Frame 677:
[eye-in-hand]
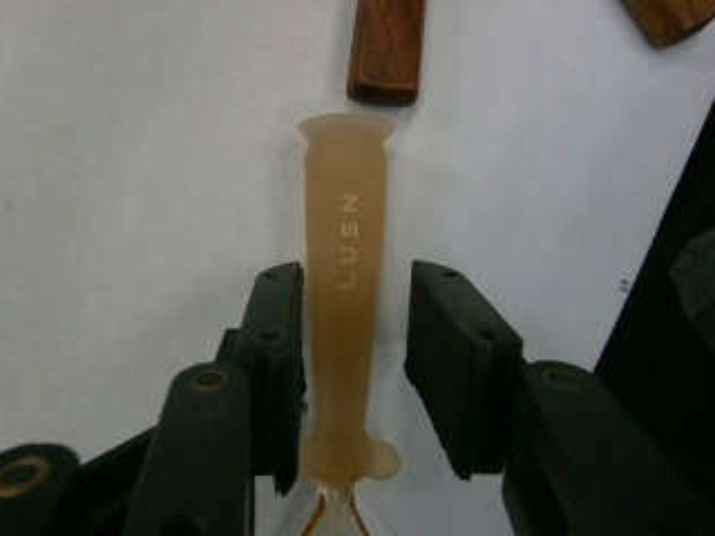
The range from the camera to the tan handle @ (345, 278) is 9.9 centimetres.
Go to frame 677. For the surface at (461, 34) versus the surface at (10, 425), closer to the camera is the surface at (10, 425).
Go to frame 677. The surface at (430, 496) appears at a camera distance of 11.8 centimetres.
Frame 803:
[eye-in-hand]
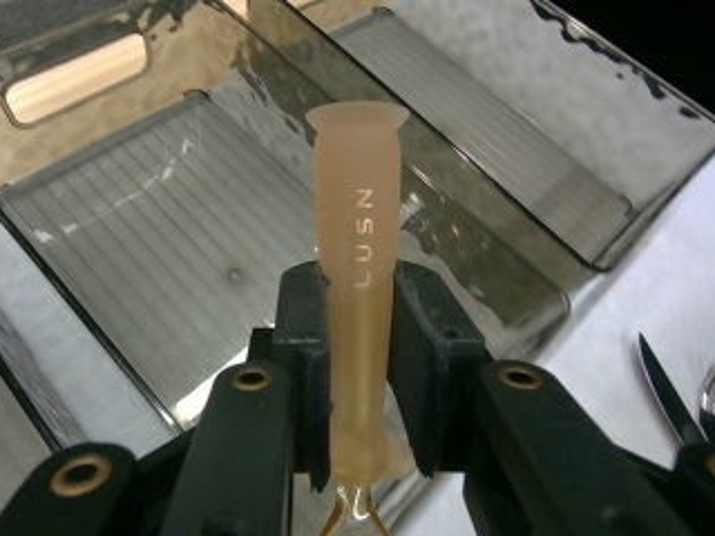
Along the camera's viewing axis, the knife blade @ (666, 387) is 28.4 centimetres out.
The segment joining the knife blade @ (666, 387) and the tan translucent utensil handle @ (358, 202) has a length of 27.7 centimetres.
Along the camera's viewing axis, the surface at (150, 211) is 27.3 centimetres out.
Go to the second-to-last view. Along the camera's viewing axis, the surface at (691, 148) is 13.3 centimetres out.
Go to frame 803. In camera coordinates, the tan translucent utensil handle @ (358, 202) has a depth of 8.2 centimetres.
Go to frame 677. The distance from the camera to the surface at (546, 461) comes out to 6.1 centimetres.
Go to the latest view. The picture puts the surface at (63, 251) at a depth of 24.9 centimetres.
